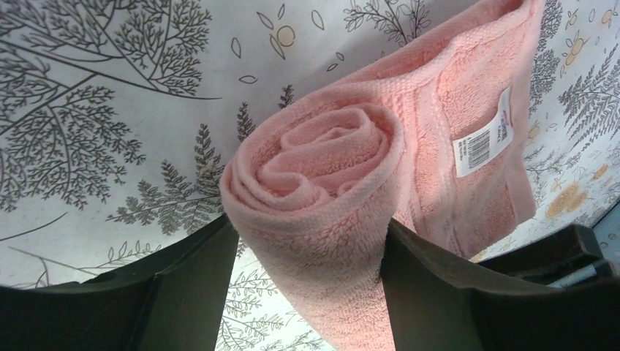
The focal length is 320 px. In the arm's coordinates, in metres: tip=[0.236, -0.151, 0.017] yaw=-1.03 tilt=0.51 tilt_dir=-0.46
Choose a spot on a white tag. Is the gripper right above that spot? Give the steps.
White tag: pixel (479, 148)
Going straight down, the gripper lands at: (305, 219)
Offset right in the picture ≈ 0.095 m
Offset up in the picture ≈ 0.021 m
Picture right, in the arm's axes = (cos(yaw), sin(yaw)) = (cos(-1.03), sin(-1.03)) = (0.515, -0.857)
Picture up, in the arm's axes = (-sin(yaw), cos(yaw)) = (0.857, 0.515)
Move = offset right × picture right + offset up × picture up = 0.095 × (0.515, -0.857) + 0.021 × (0.857, 0.515) = (0.067, -0.071) m
Target = tip + move = (0.236, -0.151) + (0.067, -0.071) = (0.303, -0.222) m
Length of the move = √(0.067² + (-0.071)²) = 0.098 m
Lined up (within 0.02 m)? 0.098 ≥ 0.02, so no
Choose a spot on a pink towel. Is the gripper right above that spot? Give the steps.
Pink towel: pixel (343, 164)
Going straight down, the gripper lands at: (305, 219)
Offset right in the picture ≈ 0.005 m
Offset up in the picture ≈ 0.041 m
Picture right, in the arm's axes = (cos(yaw), sin(yaw)) = (cos(-1.03), sin(-1.03)) = (0.515, -0.857)
Picture up, in the arm's axes = (-sin(yaw), cos(yaw)) = (0.857, 0.515)
Move = offset right × picture right + offset up × picture up = 0.005 × (0.515, -0.857) + 0.041 × (0.857, 0.515) = (0.038, 0.017) m
Target = tip + move = (0.236, -0.151) + (0.038, 0.017) = (0.274, -0.134) m
Length of the move = √(0.038² + 0.017²) = 0.042 m
Lined up (within 0.02 m)? 0.042 ≥ 0.02, so no
